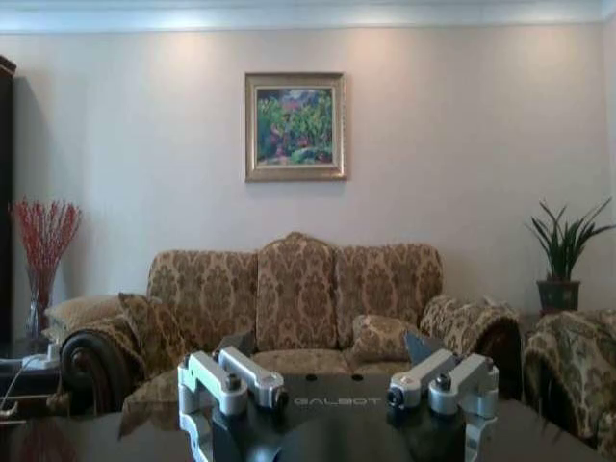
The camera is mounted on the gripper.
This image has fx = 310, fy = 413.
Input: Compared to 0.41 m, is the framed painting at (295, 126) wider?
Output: yes
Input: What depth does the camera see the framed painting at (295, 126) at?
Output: 2508 mm
